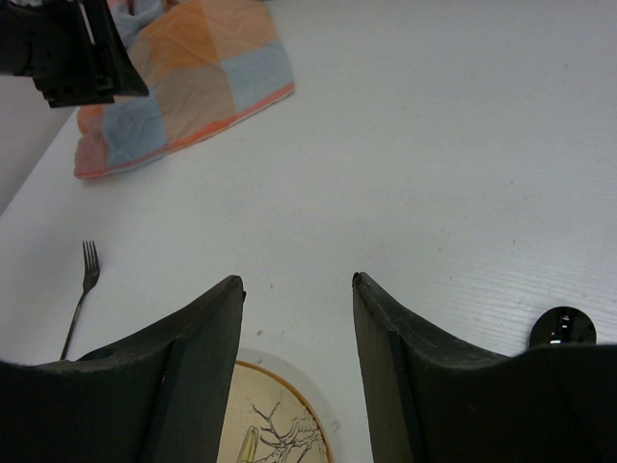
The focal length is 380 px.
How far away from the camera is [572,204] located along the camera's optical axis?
1.030 ft

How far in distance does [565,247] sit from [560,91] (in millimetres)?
165

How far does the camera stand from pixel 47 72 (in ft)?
1.129

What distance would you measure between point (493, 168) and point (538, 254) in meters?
0.091

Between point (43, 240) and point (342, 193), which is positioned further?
point (43, 240)

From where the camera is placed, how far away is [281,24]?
1.867 ft

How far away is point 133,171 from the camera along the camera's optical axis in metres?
0.537

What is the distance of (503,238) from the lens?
1.053 feet

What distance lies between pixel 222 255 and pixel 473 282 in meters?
0.253

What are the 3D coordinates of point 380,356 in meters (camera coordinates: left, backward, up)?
(-0.017, -0.090, -0.029)

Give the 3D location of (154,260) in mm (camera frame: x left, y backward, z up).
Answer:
(183, -447, -31)

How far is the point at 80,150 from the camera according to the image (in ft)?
1.916

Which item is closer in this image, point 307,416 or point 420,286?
point 307,416

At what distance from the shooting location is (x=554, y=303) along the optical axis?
0.286m

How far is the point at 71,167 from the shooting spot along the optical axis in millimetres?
598

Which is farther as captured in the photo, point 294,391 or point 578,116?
point 578,116

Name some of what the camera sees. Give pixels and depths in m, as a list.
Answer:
- plate (276, 429): 0.306 m
- fork (91, 275): 0.471 m
- placemat (183, 77): 0.520 m

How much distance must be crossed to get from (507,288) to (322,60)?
365 mm
